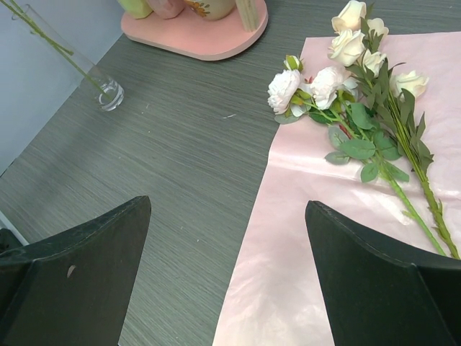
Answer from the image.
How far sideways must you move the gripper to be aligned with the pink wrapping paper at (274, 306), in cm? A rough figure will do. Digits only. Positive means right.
5

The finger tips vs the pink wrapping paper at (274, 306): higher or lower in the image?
higher

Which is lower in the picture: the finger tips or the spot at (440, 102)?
the finger tips

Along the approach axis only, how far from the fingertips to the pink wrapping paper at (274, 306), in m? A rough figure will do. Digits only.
0.01

